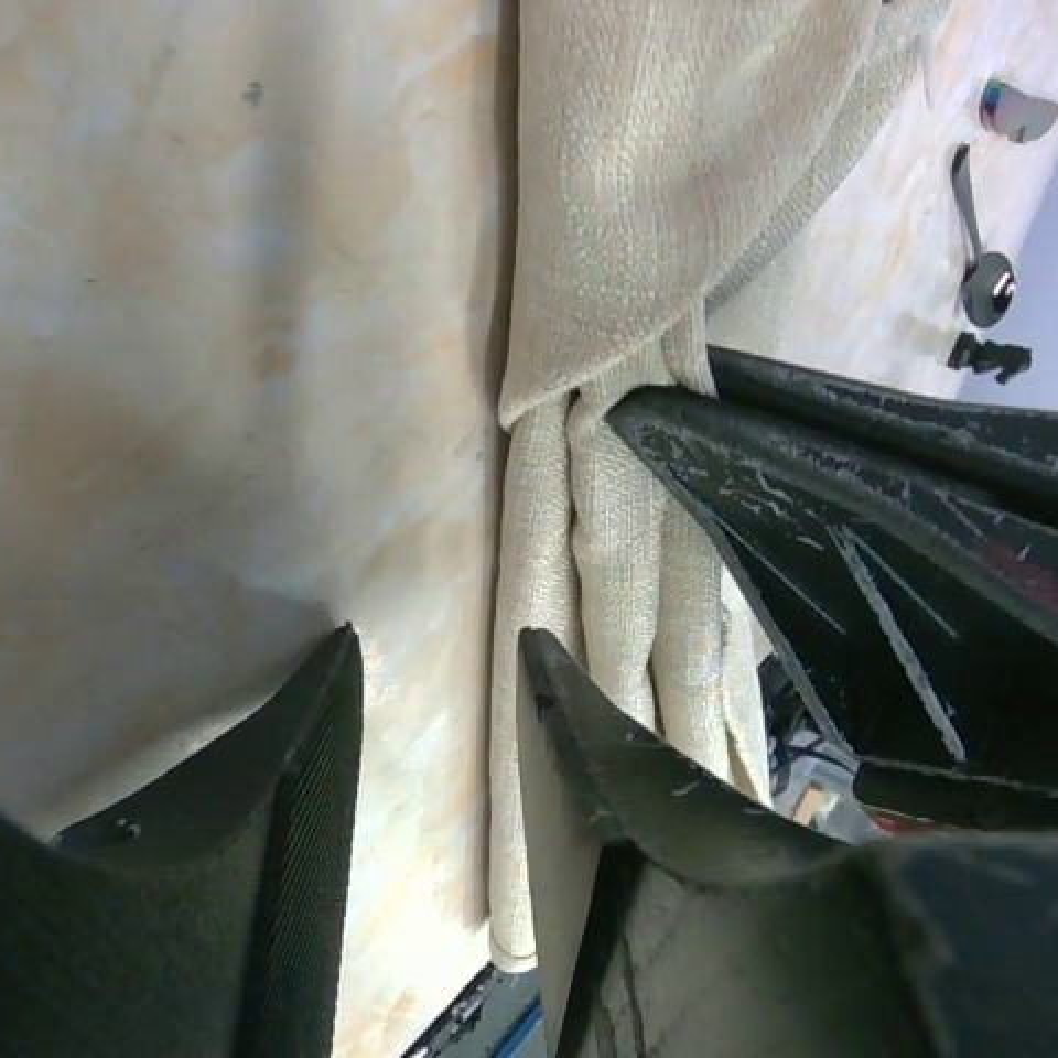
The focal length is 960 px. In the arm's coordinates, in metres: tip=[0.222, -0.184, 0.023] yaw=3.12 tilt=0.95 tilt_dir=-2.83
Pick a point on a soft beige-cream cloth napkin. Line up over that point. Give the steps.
Soft beige-cream cloth napkin: pixel (706, 104)
Going straight down, the gripper lands at: (375, 619)
Offset right in the picture ~ 0.049 m
Offset up in the picture ~ 0.073 m
Picture right, in the arm's axes = (cos(yaw), sin(yaw)) = (cos(3.12), sin(3.12)) = (-1.000, 0.022)
Picture up, in the arm's axes = (-sin(yaw), cos(yaw)) = (-0.022, -1.000)
Move = offset right * picture right + offset up * picture up = 0.049 * (-1.000, 0.022) + 0.073 * (-0.022, -1.000) = (-0.051, -0.072) m
Target = tip + move = (0.222, -0.184) + (-0.051, -0.072) = (0.171, -0.256) m
Distance to move = sqrt((-0.051)**2 + (-0.072)**2) = 0.088 m
Lined up before moving (within 0.02 m)? 0.088 >= 0.02, so no
